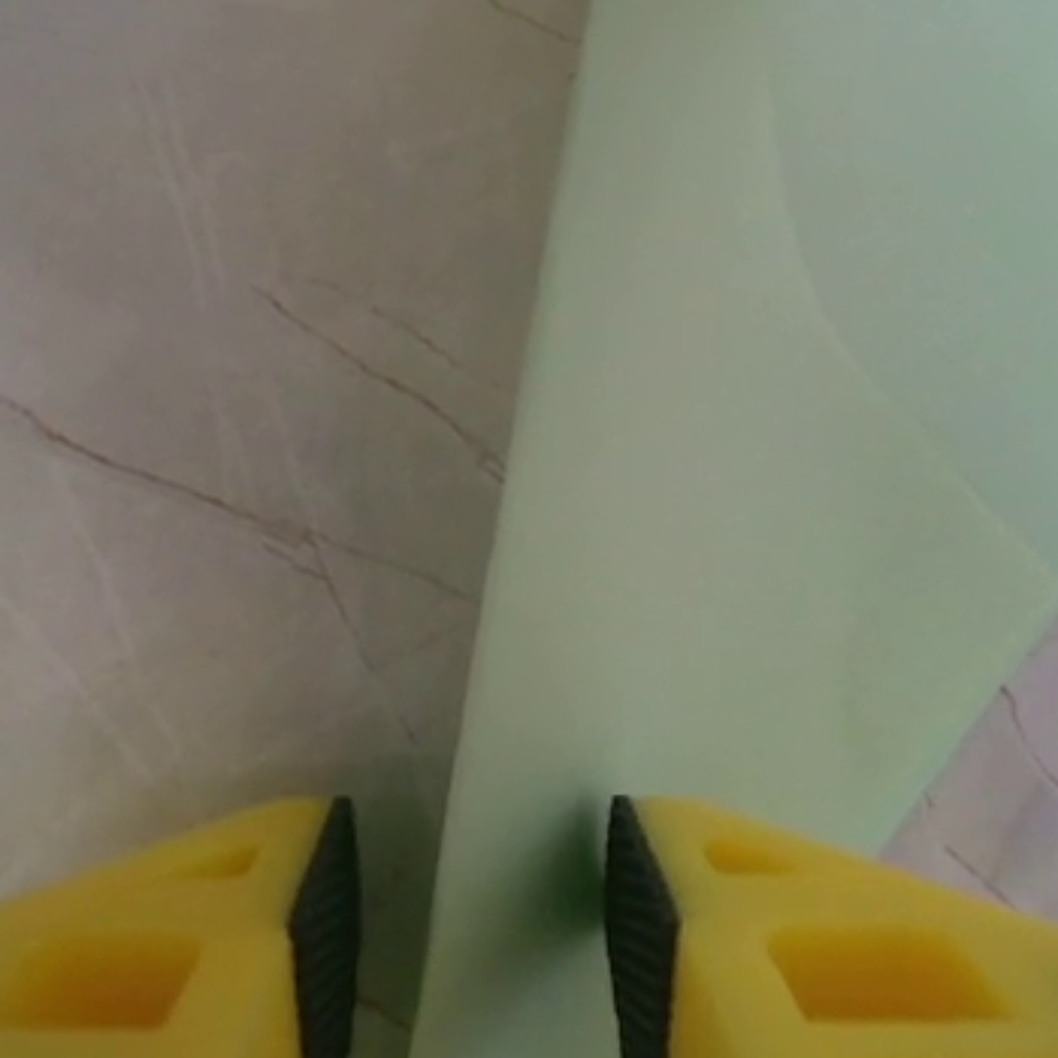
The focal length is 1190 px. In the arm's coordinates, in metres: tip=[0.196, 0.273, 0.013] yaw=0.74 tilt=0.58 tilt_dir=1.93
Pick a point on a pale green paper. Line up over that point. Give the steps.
Pale green paper: pixel (956, 164)
Spot straight below the gripper: (469, 845)
Gap right in the picture ≈ 0.047 m
Gap up in the picture ≈ 0.059 m
Picture right, in the arm's axes = (cos(yaw), sin(yaw)) = (cos(0.74), sin(0.74)) = (0.738, 0.674)
Picture up, in the arm's axes = (-sin(yaw), cos(yaw)) = (-0.674, 0.738)
Move = gap right * picture right + gap up * picture up = 0.047 * (0.738, 0.674) + 0.059 * (-0.674, 0.738) = (-0.005, 0.075) m
Target = tip + move = (0.196, 0.273) + (-0.005, 0.075) = (0.191, 0.348) m
Length of the move = sqrt((-0.005)^2 + 0.075^2) = 0.075 m
Lined up to begin with (within 0.02 m)? 0.075 >= 0.02, so no
